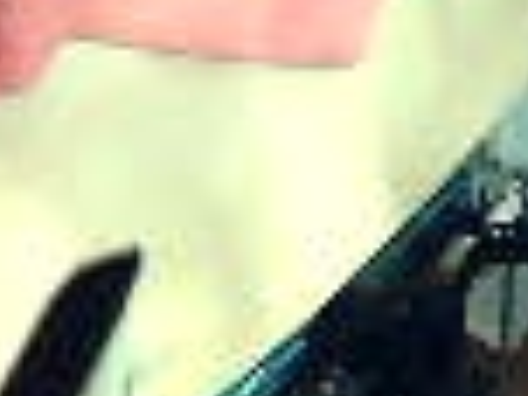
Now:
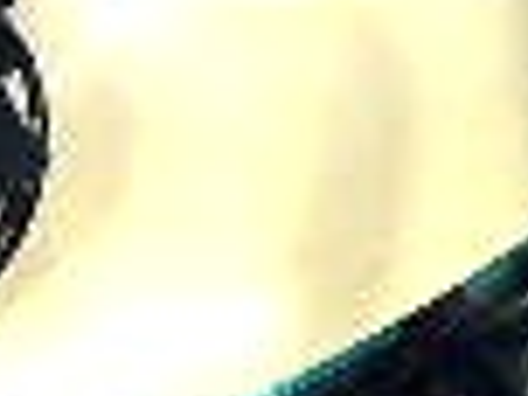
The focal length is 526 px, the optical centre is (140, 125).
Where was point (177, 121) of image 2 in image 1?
out of view
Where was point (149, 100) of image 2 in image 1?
out of view
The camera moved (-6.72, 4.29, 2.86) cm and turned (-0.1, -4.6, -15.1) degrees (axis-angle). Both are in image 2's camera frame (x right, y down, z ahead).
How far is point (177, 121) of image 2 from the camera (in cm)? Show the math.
Same point in image 1: out of view, so can't triangulate
Depth by eye ≈ 12.0 cm
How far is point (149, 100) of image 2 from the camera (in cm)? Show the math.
Same point in image 1: out of view, so can't triangulate
Depth by eye ≈ 11.5 cm
